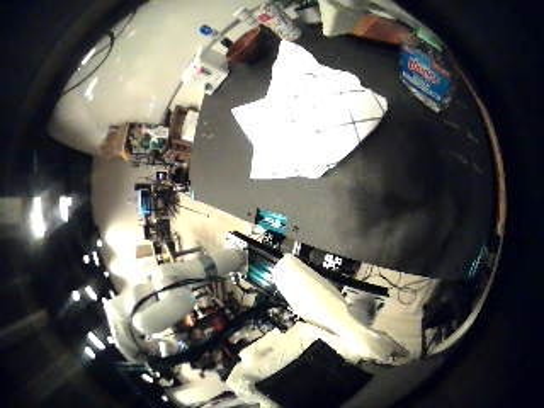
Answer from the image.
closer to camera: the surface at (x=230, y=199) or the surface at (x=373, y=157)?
The surface at (x=373, y=157).

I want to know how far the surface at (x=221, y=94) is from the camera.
0.453 m.

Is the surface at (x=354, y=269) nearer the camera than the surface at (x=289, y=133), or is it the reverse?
The surface at (x=289, y=133).

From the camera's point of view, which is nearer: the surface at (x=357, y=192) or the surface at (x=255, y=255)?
The surface at (x=357, y=192).

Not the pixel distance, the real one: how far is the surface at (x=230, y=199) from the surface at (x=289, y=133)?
0.275 m.

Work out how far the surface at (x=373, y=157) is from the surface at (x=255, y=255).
0.445 m.

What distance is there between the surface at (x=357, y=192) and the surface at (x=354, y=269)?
0.612 m.

